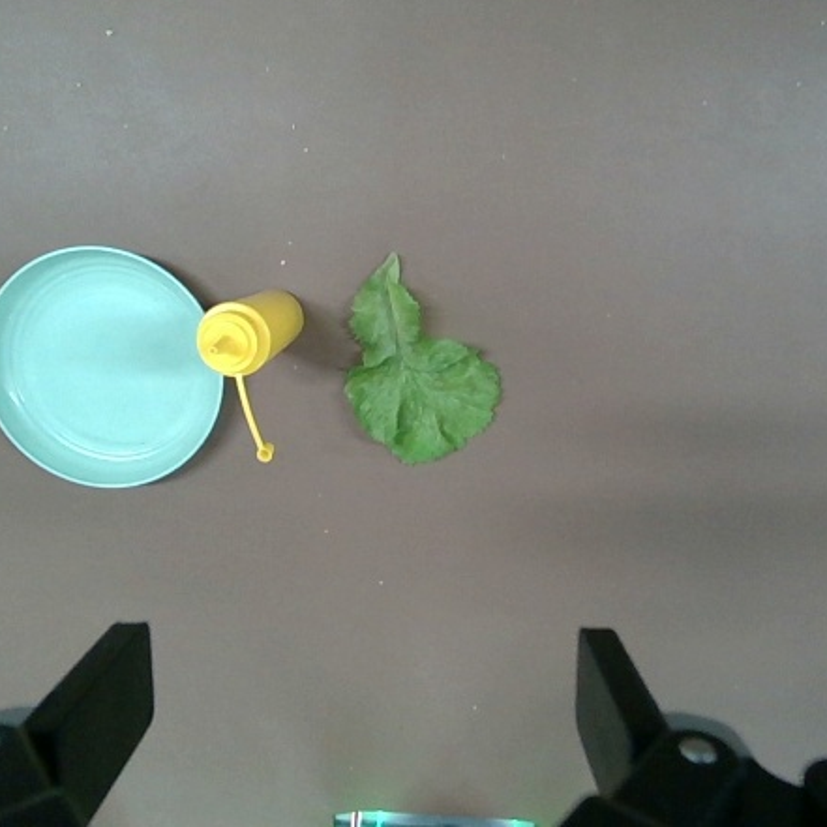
Along the camera's viewing axis, the green lettuce leaf is 0.599 m out.
From the hand's current position, the green lettuce leaf is to the right.
The yellow squeeze bottle sits 0.314 m from the gripper's fingertips.
